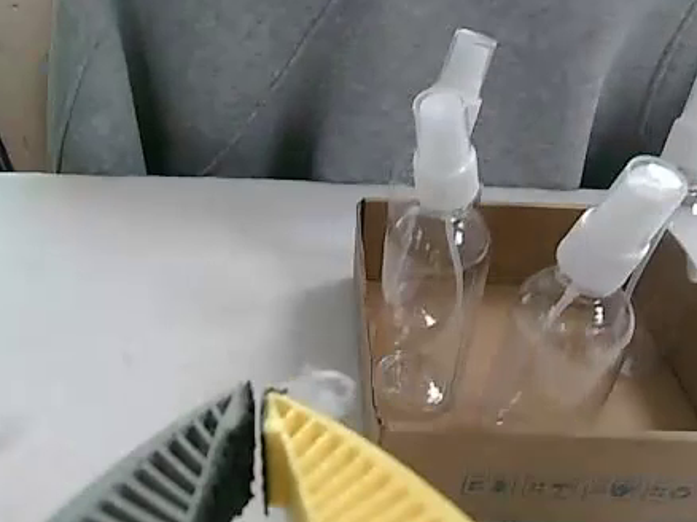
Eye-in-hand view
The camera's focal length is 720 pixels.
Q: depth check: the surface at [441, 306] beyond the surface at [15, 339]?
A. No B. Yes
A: A
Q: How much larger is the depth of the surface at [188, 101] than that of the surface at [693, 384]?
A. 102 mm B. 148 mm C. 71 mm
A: B
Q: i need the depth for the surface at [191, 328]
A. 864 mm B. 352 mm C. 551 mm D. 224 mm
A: B
